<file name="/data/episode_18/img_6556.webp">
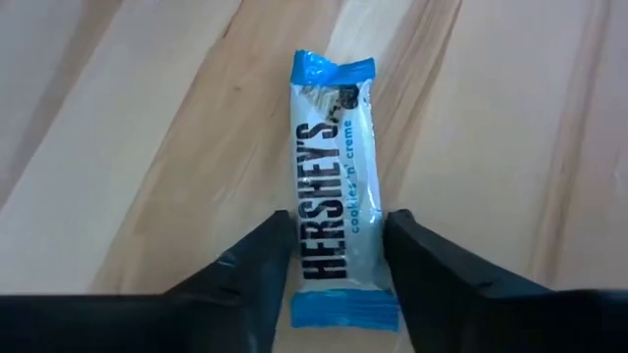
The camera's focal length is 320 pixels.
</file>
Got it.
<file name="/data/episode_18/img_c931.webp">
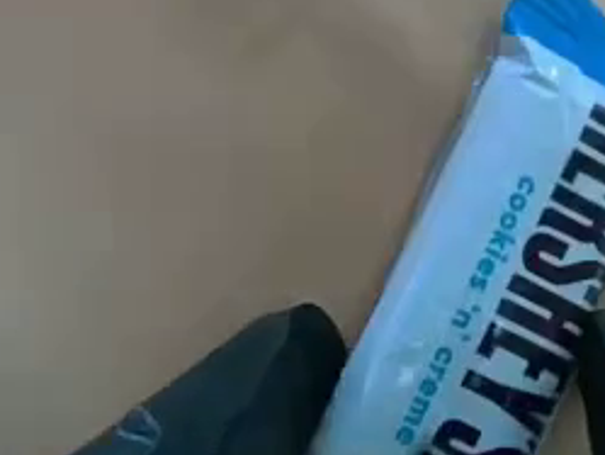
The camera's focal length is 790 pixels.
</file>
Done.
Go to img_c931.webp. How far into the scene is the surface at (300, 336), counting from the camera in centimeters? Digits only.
9.7
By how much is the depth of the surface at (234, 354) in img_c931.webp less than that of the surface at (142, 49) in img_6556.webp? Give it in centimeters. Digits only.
2.1
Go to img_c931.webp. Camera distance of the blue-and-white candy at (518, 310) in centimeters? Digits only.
9.3
